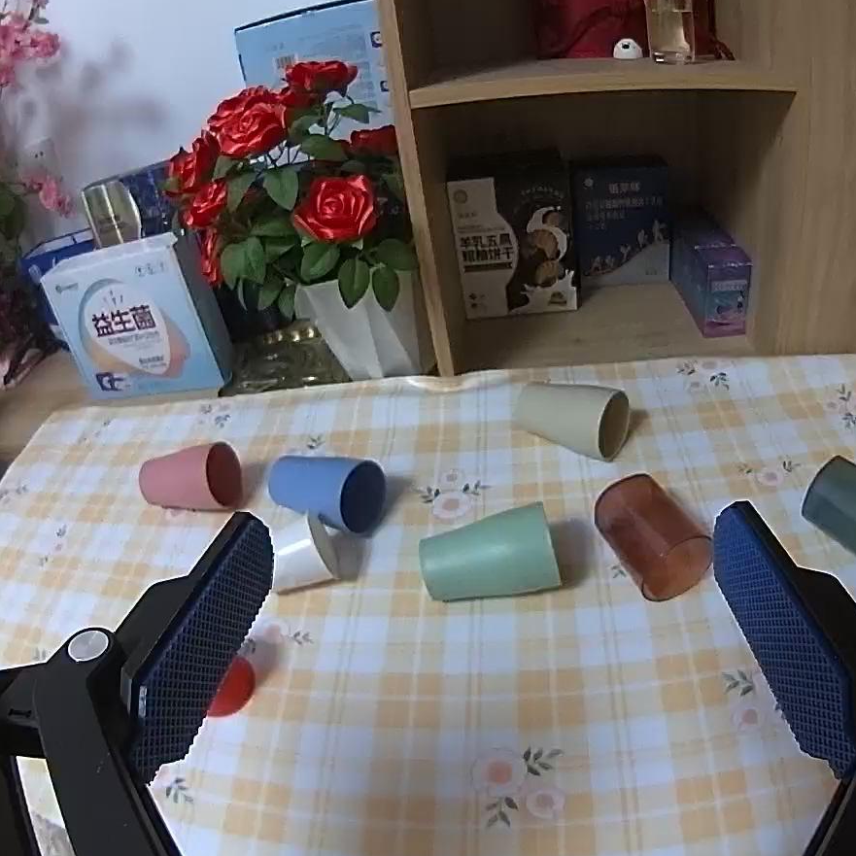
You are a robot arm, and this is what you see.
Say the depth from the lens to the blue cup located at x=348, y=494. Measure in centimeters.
It's about 53.4 centimeters away.
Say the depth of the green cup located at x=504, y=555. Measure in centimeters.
It's about 44.0 centimeters away.
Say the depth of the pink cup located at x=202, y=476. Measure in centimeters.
It's about 54.4 centimeters away.
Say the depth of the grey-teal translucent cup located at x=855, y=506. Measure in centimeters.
It's about 42.7 centimeters away.
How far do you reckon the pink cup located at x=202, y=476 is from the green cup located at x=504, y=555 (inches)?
I get 12.4 inches.
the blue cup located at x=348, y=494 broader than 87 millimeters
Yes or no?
no
